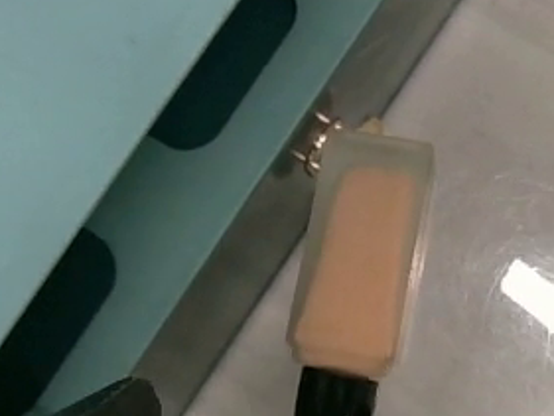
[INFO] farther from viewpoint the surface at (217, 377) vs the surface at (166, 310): The surface at (217, 377).
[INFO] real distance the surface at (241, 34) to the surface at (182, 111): 3.3 centimeters.
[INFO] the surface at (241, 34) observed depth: 28.0 centimeters.
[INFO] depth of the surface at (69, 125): 20.2 centimeters.
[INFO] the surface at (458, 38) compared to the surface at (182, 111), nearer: The surface at (182, 111).
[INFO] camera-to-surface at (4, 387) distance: 26.9 centimeters.
